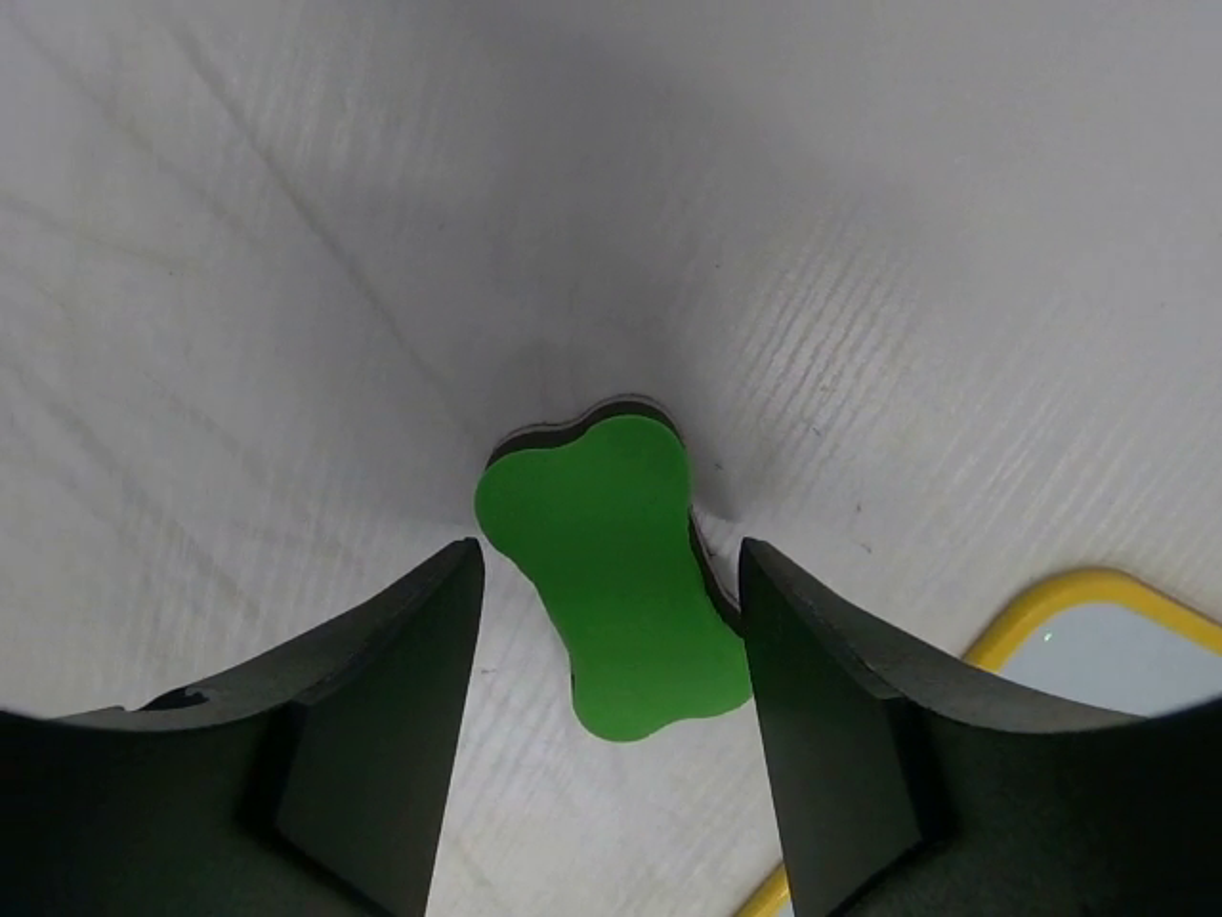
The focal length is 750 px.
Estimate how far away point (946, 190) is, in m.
0.14
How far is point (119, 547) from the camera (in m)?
0.16
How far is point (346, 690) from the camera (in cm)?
7.8
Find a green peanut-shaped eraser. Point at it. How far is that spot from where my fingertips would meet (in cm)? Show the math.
Where the fingertips would meet: at (606, 557), depth ≈ 14.9 cm
Green peanut-shaped eraser: at (615, 575), depth ≈ 15.4 cm
Ahead = object depth - fingertip depth = 15.4 - 14.9 = 0.5 cm
Right of the fingertips ≈ 0.2 cm
Down from the fingertips ≈ 0.4 cm
Straight-line distance = sqrt(ahead^2 + right^2 + down^2) = sqrt(0.5^2 + 0.2^2 + 0.4^2) = 0.7 cm
